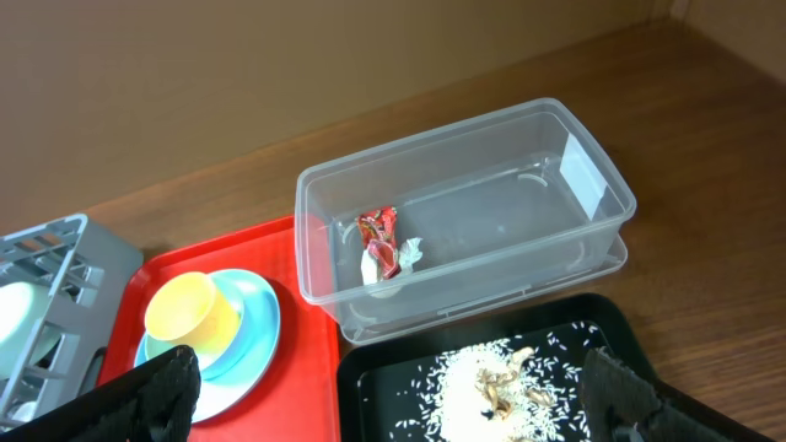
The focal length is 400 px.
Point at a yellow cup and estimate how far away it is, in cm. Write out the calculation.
Location: (192, 318)
Edge pixels: (154, 298), (238, 326)
Size in the image = √((238 - 154)² + (326 - 298)²) = 89 px
True size ≈ 9.2 cm
Depth = focal length × true size / size in the image = 400 × 9.2 / 89 = 41.3 cm
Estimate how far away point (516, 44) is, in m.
0.648
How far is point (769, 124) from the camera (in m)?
0.482
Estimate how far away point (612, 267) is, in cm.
41.4
